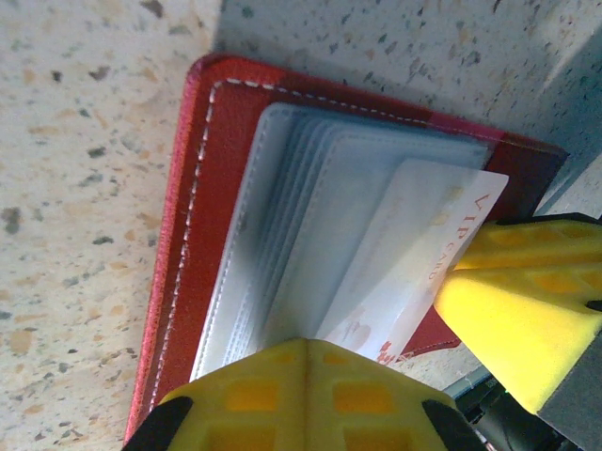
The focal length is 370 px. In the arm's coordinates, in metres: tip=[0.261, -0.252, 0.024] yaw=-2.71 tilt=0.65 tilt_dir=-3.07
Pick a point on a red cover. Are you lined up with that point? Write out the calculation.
Red cover: at (202, 244)
Spot straight below the gripper: (275, 319)
Offset right in the picture ≈ -0.017 m
Offset up in the picture ≈ 0.042 m
Picture right, in the arm's axes = (cos(yaw), sin(yaw)) = (cos(-2.71), sin(-2.71)) = (-0.908, -0.418)
Picture up, in the arm's axes = (-sin(yaw), cos(yaw)) = (0.418, -0.908)
Move = offset right × picture right + offset up × picture up = -0.017 × (-0.908, -0.418) + 0.042 × (0.418, -0.908) = (0.033, -0.031) m
New position = tip + move = (0.261, -0.252) + (0.033, -0.031) = (0.294, -0.283) m
Distance to move = √(0.033² + (-0.031)²) = 0.045 m
Lined up (within 0.02 m)? 0.045 ≥ 0.02, so no
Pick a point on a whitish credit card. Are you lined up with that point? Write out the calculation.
Whitish credit card: at (433, 248)
Spot straight below the gripper: (275, 319)
Offset right in the picture ≈ 0.045 m
Offset up in the picture ≈ 0.014 m
Picture right, in the arm's axes = (cos(yaw), sin(yaw)) = (cos(-2.71), sin(-2.71)) = (-0.908, -0.418)
Picture up, in the arm's axes = (-sin(yaw), cos(yaw)) = (0.418, -0.908)
Move = offset right × picture right + offset up × picture up = 0.045 × (-0.908, -0.418) + 0.014 × (0.418, -0.908) = (-0.035, -0.032) m
New position = tip + move = (0.261, -0.252) + (-0.035, -0.032) = (0.226, -0.284) m
Distance to move = √((-0.035)² + (-0.032)²) = 0.047 m
Lined up (within 0.02 m)? 0.047 ≥ 0.02, so no
